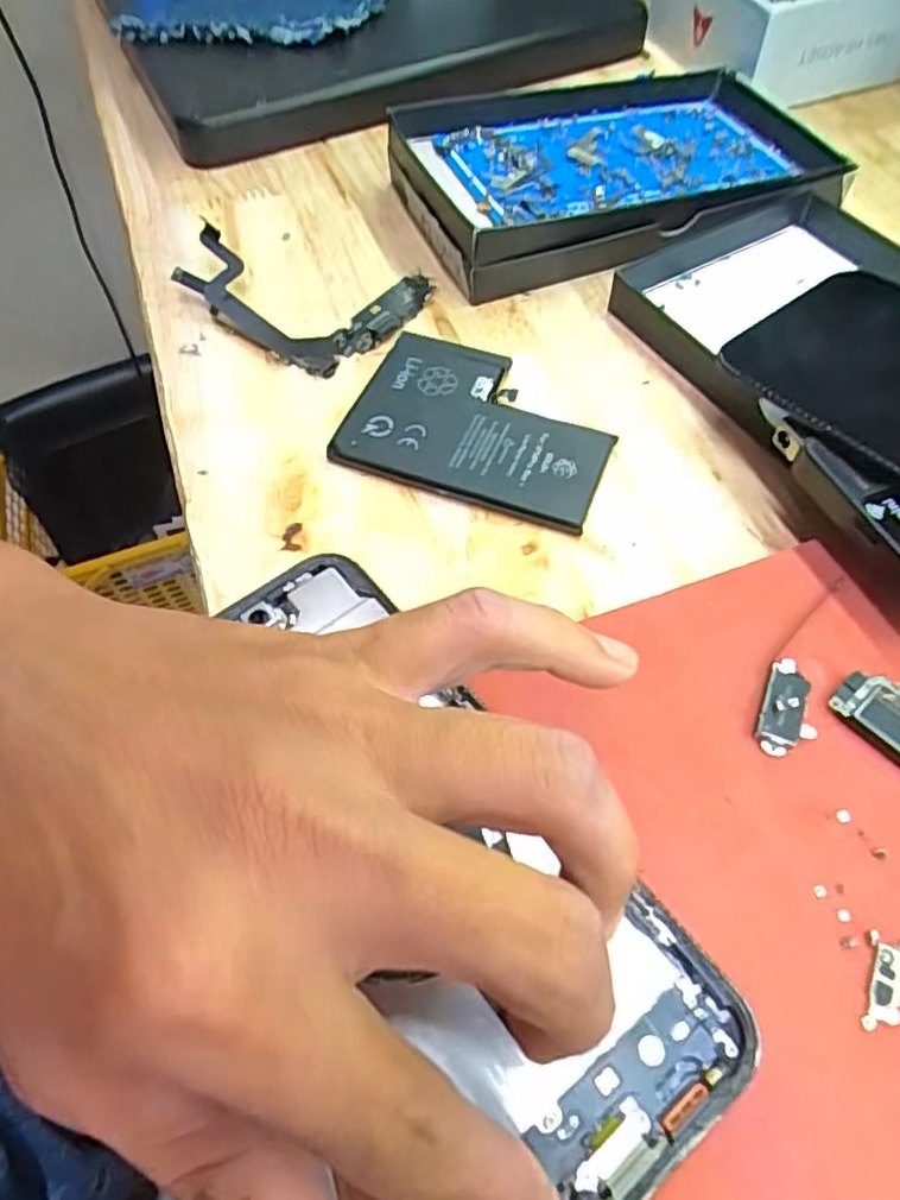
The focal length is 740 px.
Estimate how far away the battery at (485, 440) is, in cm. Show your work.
Endpoints: (358, 396), (604, 470)
Real span ≈ 8.8 cm
Span in the image = sqrt((604 - 358)^2 + (470 - 396)^2) = 257 px
Depth = focal length * real span / span in the image = 740 * 8.8 / 257 = 25.3 cm
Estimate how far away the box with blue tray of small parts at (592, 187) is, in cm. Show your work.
Endpoints: (412, 219), (799, 123)
Real span ≈ 16.5 cm
Span in the image = sqrt((799 - 412)^2 + (219 - 123)^2) = 399 px
Depth = focal length * real span / span in the image = 740 * 16.5 / 399 = 30.6 cm
